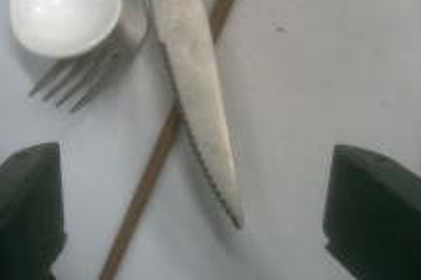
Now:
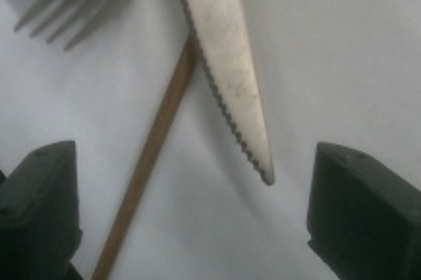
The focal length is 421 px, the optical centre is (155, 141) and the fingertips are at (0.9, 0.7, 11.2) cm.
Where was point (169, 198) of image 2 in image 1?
[158, 238]
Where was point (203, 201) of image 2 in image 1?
[185, 242]
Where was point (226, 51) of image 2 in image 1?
[204, 115]
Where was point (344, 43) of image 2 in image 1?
[307, 109]
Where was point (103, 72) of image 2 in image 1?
[102, 130]
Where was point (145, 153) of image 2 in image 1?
[136, 198]
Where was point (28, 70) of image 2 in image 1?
[39, 127]
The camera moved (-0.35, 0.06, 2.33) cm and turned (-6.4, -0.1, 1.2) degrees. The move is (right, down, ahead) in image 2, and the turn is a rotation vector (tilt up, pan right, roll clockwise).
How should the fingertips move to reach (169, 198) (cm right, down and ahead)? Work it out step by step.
Match in image 1: (158, 238)
Lens distortion: small
Without the rotation = (158, 238) rotated by (6.4, 0.1, -1.2) degrees = (160, 189)
Shift in x = 160 − 169 = -9 px, too small to triangulate
Depth by eye ≈ 13.7 cm
Right of the camera = (x − centre x) × depth ÷ focal length = (169 − 155) × 13.7 ÷ 421 = 0.5 cm
Down from the camera = (y − centre y) × depth ÷ focal length = (198 − 141) × 13.7 ÷ 421 = 1.9 cm
From the fingertips = (right, down, depth) − fingertips = (0.5, 1.9, 13.7) − (0.9, 0.7, 11.2) = (-0.4, 1.2, 2.5) cm
If I closed now, would that point be between the fingertips? no
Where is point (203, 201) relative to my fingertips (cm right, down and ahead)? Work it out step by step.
Match in image 1: (185, 242)
Lens distortion: small
Without the rotation = (185, 242) rotated by (6.4, 0.1, -1.2) degrees = (187, 193)
Shift in x = 187 − 203 = -16 px
Pixels from centre = 187 − 155 = 32 px
Depth = (focal length × move right − pixels from centre × move ahead) ÷ shift = (421 × (-0.35) − 32 × 2.33) ÷ (-16) = (-147.35 − 74.56) ÷ (-16) = -221.91 ÷ (-16) = 13.9 cm
Right of the camera = (x − centre x) × depth ÷ focal length = (203 − 155) × 13.9 ÷ 421 = 1.6 cm
Down from the camera = (y − centre y) × depth ÷ focal length = (201 − 141) × 13.9 ÷ 421 = 2.0 cm
From the fingertips = (right, down, depth) − fingertips = (1.6, 2.0, 13.9) − (0.9, 0.7, 11.2) = (0.7, 1.3, 2.7) cm
If I closed now, would that point be between the fingertips? no
